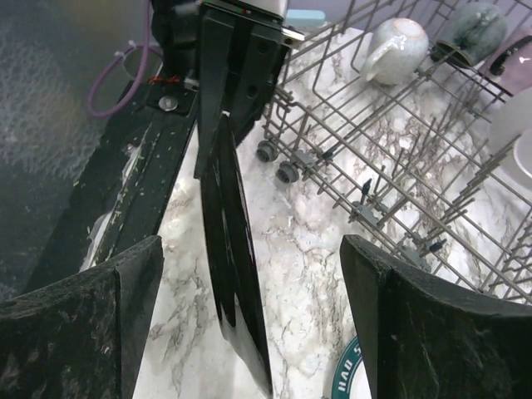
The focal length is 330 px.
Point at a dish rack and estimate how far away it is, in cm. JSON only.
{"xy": [400, 157], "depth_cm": 54.3}
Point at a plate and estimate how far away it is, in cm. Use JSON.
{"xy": [512, 120], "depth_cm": 46.1}
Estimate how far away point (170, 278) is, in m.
0.42
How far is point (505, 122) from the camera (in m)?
0.47
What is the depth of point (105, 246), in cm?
42.3
